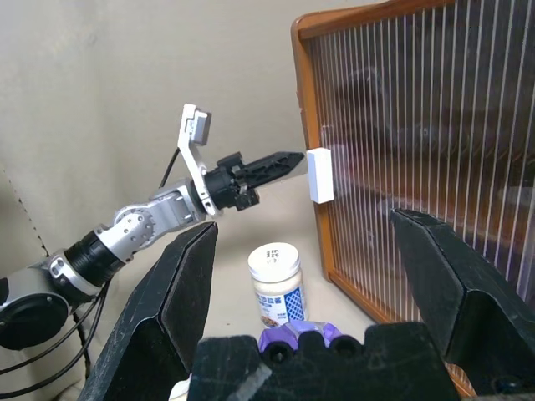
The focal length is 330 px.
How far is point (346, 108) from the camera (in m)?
0.32
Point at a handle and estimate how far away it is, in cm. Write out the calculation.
Location: (320, 175)
Edge pixels: (318, 148), (322, 203)
Size in pixels = sqrt((322 - 318)^2 + (203 - 148)^2) = 55 px
Physical size: about 6.3 cm
Depth = focal length * physical size / size in pixels = 330 * 6.3 / 55 = 37.8 cm
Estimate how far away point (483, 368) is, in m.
0.07
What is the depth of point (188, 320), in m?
0.08
